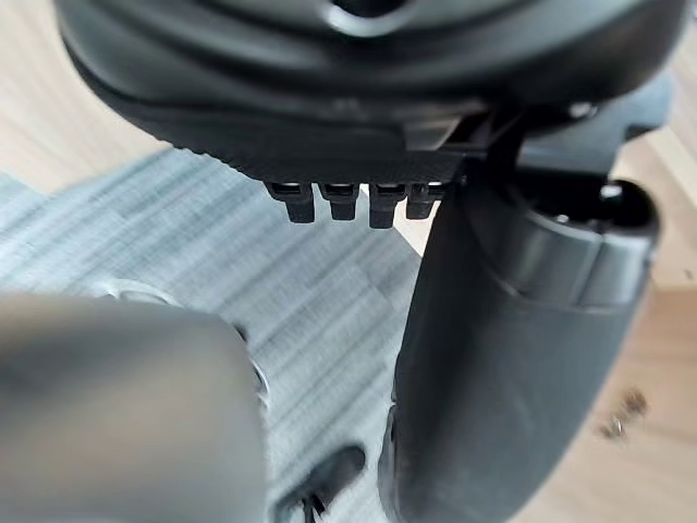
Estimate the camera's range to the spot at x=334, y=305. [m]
about 0.615 m
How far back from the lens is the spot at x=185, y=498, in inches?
about 3.3 in
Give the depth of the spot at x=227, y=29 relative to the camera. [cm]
about 3.8 cm
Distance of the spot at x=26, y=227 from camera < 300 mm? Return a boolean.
false
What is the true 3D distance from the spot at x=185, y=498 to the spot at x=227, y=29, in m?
about 0.103 m
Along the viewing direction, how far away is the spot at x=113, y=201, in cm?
about 54.4 cm
